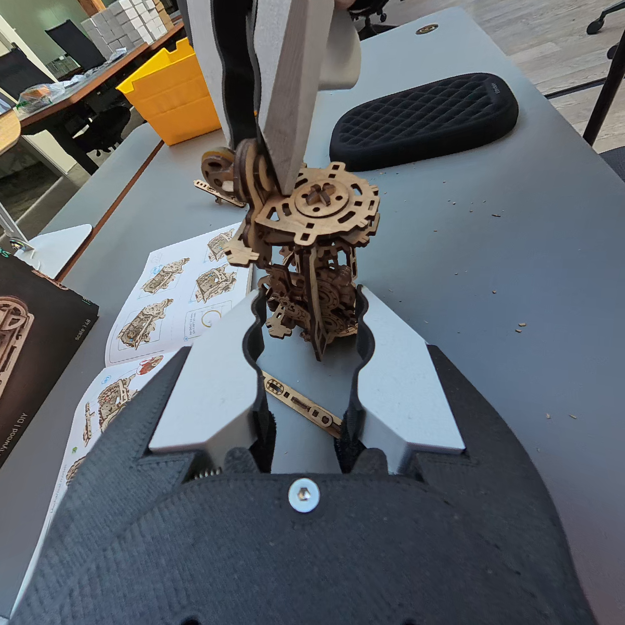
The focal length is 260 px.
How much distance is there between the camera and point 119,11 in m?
2.102

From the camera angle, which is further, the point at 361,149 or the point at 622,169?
the point at 622,169

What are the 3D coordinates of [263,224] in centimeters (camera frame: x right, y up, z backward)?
(-2.1, 3.8, -11.3)

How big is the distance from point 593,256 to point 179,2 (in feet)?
0.842

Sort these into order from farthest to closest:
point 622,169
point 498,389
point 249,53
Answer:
point 622,169
point 498,389
point 249,53

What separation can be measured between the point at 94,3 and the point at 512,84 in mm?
5063

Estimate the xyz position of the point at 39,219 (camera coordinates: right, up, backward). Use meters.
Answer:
(-3.036, 1.036, -2.913)

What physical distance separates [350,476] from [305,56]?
0.416 feet

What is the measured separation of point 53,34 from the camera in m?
2.537

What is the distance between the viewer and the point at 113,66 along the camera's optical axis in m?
1.872

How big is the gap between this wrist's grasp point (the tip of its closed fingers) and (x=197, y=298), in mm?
135

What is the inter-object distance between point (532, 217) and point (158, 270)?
349 mm

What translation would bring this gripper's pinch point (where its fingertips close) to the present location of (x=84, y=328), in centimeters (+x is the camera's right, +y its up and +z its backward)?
(-23.2, -3.1, -11.4)

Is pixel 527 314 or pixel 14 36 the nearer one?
pixel 527 314

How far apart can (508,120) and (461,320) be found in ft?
0.702

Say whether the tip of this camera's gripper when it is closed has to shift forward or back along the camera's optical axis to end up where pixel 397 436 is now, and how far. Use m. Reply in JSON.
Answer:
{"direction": "back", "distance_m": 0.089}

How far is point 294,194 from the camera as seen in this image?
0.118m

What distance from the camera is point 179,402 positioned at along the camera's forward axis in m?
0.073

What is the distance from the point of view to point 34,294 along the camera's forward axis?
23.0 cm

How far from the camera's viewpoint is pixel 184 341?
220 mm

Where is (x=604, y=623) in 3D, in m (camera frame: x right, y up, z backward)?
(0.103, -0.110, -0.093)

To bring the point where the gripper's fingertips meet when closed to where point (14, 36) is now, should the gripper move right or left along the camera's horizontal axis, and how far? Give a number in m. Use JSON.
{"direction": "left", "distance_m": 3.764}

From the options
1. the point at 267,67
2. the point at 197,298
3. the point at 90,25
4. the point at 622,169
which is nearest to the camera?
the point at 267,67

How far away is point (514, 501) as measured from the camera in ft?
0.172

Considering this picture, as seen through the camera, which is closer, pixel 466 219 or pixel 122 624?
pixel 122 624

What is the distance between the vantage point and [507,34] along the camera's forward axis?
1953 millimetres

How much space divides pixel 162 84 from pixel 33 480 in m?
0.546
